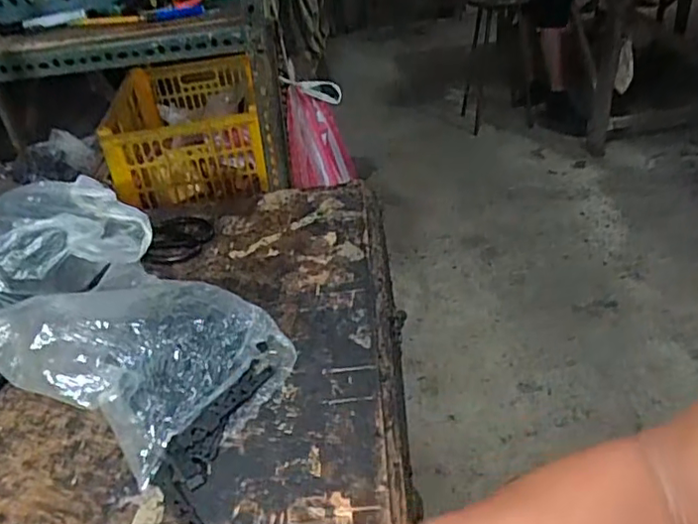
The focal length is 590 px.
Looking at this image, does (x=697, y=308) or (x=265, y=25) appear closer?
(x=265, y=25)

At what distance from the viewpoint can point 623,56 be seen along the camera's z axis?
2.02 metres

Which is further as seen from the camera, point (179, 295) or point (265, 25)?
point (265, 25)

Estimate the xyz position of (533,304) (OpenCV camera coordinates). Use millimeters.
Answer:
(562, 128, 1788)

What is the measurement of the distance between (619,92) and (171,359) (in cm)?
214.9

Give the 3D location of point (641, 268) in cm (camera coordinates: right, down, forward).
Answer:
(91.8, 2.0, 184.5)

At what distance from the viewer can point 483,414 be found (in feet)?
4.88

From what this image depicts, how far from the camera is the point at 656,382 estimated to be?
148.4 cm

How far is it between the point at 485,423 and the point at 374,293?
0.89 metres

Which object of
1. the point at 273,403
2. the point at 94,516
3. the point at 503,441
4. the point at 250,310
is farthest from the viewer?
the point at 503,441

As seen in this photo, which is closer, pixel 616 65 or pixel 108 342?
pixel 108 342

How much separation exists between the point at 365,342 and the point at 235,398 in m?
0.15

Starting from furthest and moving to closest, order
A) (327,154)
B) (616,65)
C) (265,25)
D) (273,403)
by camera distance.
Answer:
(616,65)
(327,154)
(265,25)
(273,403)

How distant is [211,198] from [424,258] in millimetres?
1014

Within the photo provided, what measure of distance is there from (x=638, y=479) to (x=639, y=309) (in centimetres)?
150.4

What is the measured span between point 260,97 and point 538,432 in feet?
3.41

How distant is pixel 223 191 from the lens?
1139 mm

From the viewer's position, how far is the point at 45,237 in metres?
0.70

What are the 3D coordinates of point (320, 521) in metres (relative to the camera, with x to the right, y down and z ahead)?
(-0.023, 0.213, 0.481)

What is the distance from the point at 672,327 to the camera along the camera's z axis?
63.25 inches

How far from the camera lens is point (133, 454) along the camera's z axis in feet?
1.78

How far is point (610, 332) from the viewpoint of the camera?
1640mm

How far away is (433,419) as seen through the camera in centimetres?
148.3
